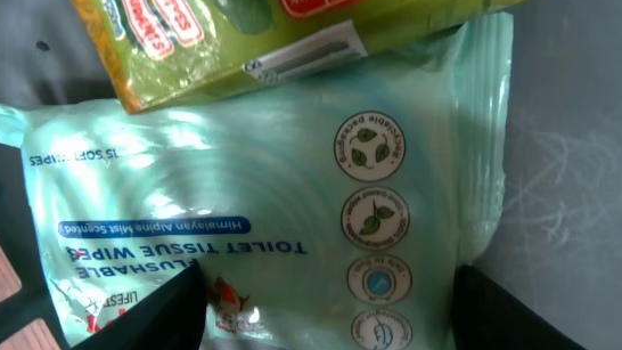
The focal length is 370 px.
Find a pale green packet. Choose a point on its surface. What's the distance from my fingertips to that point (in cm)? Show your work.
Where the fingertips would meet: at (320, 287), depth ≈ 9.5 cm
Pale green packet: at (316, 185), depth ≈ 7.8 cm
Forward = object depth - fingertip depth = 7.8 - 9.5 = -1.7 cm
Right of the fingertips ≈ -0.1 cm
Down from the fingertips ≈ -2.8 cm
Straight-line distance = √(forward² + right² + down²) = √((-1.7)² + (-0.1)² + (-2.8)²) = 3.3 cm
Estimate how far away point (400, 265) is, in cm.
8.1
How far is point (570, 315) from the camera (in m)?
0.097
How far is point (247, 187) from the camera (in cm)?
7.9
